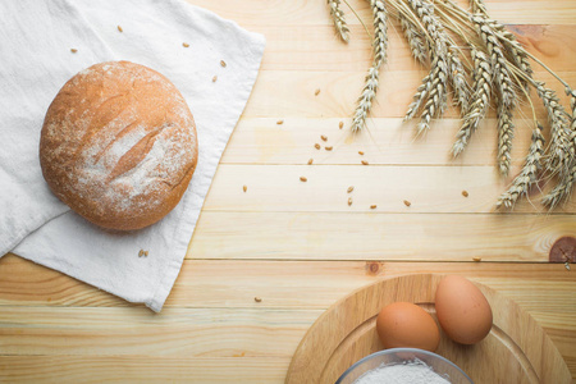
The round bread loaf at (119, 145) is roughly 137 mm across.
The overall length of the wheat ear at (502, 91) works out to 138 mm.
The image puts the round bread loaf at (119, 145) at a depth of 515 mm.
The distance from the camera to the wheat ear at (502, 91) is 561 mm.
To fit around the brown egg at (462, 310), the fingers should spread 41 mm.
